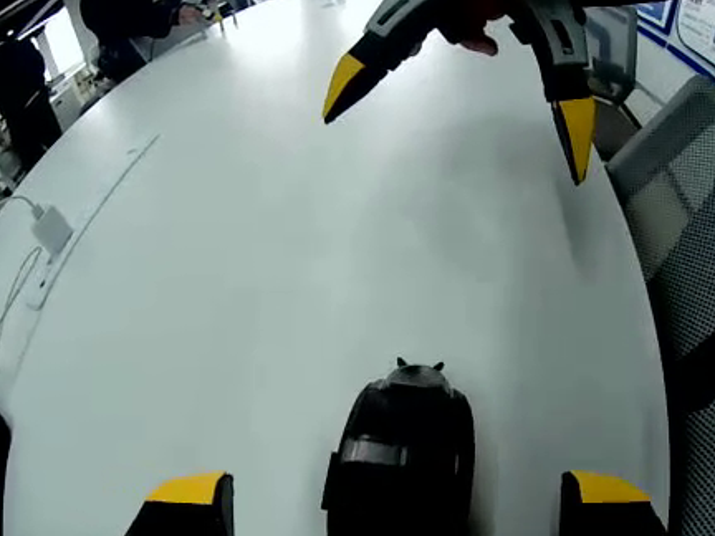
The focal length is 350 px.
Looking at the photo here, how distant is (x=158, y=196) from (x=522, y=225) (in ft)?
1.22

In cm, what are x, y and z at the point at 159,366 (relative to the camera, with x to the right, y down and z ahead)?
(-14.5, 6.4, 21.7)

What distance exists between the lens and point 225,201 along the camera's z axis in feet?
1.03

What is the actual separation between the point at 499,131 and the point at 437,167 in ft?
0.34

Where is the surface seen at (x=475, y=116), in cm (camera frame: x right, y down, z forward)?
(12.8, -17.8, 36.1)

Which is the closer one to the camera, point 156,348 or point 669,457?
point 669,457

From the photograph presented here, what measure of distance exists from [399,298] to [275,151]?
0.23m

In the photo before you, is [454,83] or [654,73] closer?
[454,83]

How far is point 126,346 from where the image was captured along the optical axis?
23.1 cm

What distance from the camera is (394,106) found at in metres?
0.39

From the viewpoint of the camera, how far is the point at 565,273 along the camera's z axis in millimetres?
220

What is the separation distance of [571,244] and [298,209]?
0.22m

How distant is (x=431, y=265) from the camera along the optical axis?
9.37 inches

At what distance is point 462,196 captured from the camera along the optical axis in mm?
277

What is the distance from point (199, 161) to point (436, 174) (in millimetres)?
271

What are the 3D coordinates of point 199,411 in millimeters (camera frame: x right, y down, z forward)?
(-104, 86, 194)

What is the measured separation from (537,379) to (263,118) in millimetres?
417

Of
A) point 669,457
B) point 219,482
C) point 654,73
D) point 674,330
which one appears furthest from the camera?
point 654,73

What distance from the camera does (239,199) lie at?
312mm

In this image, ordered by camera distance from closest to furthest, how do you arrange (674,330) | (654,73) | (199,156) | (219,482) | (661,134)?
(219,482)
(674,330)
(661,134)
(199,156)
(654,73)

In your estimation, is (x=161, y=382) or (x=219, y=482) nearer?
(x=219, y=482)

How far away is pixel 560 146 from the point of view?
0.32 meters

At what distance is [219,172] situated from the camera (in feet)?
1.14
